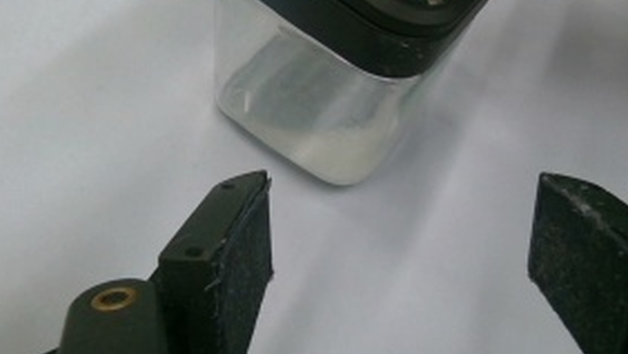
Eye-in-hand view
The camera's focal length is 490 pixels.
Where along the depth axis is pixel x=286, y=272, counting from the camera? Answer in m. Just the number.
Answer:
0.171
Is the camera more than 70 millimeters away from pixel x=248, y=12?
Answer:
yes
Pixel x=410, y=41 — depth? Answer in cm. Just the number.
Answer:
13.3
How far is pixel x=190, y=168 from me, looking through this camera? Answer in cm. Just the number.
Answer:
18.4
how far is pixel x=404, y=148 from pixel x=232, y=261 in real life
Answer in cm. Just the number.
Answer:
14.1
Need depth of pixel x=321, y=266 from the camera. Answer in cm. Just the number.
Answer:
17.4
